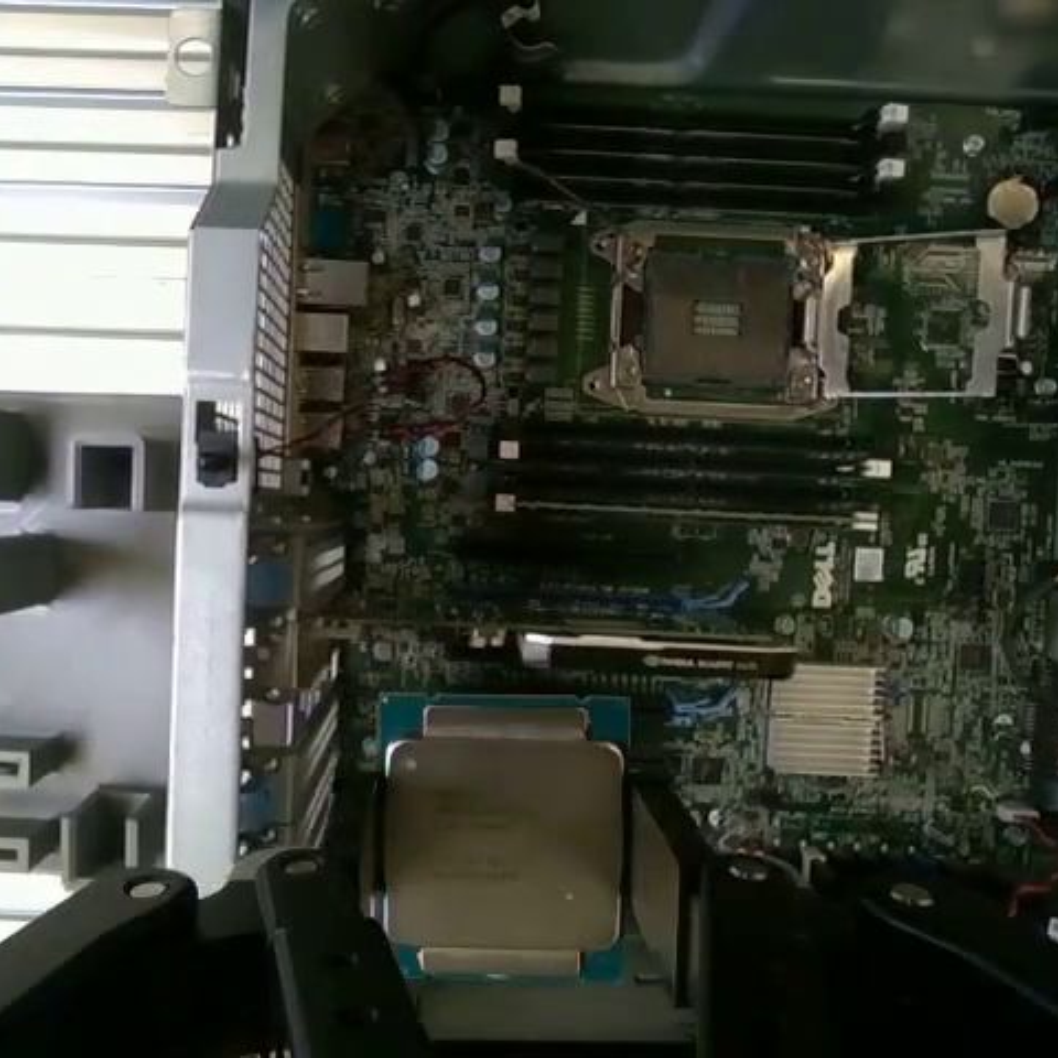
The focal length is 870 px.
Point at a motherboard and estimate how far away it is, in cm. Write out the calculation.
Pixel: (686, 402)
Endpoints: (308, 455), (1055, 486)
Apparent size = √((1055 - 308)² + (486 - 455)²) = 748 px
True size ≈ 30.3 cm
Depth = focal length × true size / apparent size = 870 × 30.3 / 748 = 35.2 cm
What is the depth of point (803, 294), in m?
0.346
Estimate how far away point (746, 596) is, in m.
0.351
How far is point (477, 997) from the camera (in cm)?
36.6
